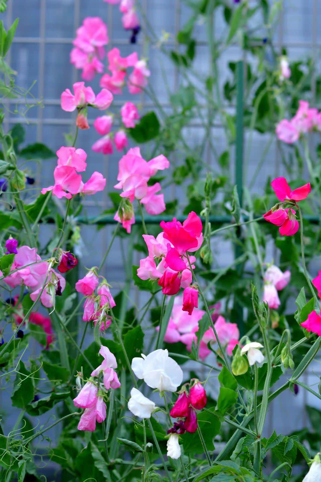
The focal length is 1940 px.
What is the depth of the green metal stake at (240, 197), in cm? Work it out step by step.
Edge pixels: (239, 61), (239, 327)
Real size ≈ 30.8 cm
Apparent size = 327 - 61 = 266 px
Distance from the camera = focal length · real size / apparent size = 1940 · 30.8 / 266 = 224.6 cm
